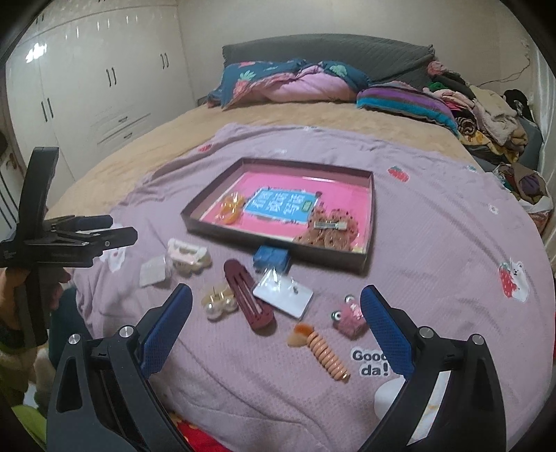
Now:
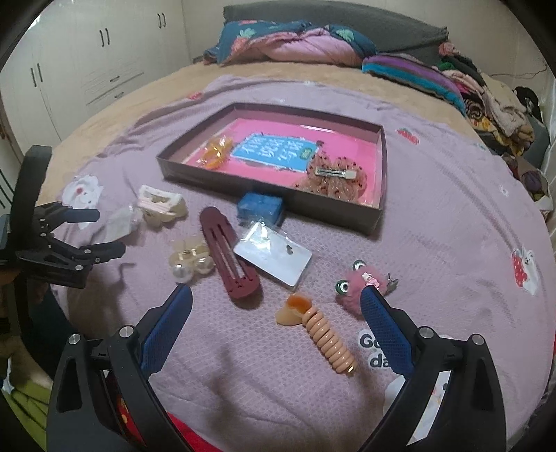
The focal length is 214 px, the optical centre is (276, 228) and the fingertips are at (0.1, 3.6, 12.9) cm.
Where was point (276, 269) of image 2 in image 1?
[285, 305]
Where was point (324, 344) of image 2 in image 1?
[323, 358]
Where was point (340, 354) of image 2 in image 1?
[336, 365]
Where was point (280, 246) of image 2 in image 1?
[288, 288]
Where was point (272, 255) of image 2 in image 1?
[282, 295]
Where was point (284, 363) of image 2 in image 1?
[294, 373]
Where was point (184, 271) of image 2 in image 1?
[215, 310]
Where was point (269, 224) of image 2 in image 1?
[279, 271]
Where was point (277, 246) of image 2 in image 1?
[285, 288]
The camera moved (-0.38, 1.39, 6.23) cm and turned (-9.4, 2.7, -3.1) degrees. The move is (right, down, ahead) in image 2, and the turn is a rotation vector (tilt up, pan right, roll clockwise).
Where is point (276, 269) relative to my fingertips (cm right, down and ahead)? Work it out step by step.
Same point in image 1: (285, 305)
Lens distortion: small
With the camera's turn undone = (285, 305) rotated by (9.4, -2.7, 3.1) degrees = (272, 267)
Parallax in x = 272 − 276 = -4 px, too small to triangulate
Estimated depth ≈ 18.5 cm
Right of the camera = (x − centre x) × depth ÷ focal length = (276 − 276) × 18.5 ÷ 214 = 0.0 cm
Down from the camera = (y − centre y) × depth ÷ focal length = (269 − 228) × 18.5 ÷ 214 = 3.5 cm
Offset = (right, down, depth) − fingertips = (0.0, 3.5, 18.5) − (0.1, 3.6, 12.9) = (-0.1, -0.1, 5.6) cm
Between the fingers? no
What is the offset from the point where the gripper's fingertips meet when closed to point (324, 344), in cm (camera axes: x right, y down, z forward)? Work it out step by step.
Same point in image 1: (323, 358)
Lens distortion: too large to triangulate
Estimated depth ≈ 14.5 cm
Right of the camera ≈ 3.7 cm
Down from the camera ≈ 9.0 cm
Offset = (right, down, depth) − fingertips = (3.7, 9.0, 14.5) − (0.1, 3.6, 12.9) = (3.6, 5.4, 1.6) cm
Between the fingers? no
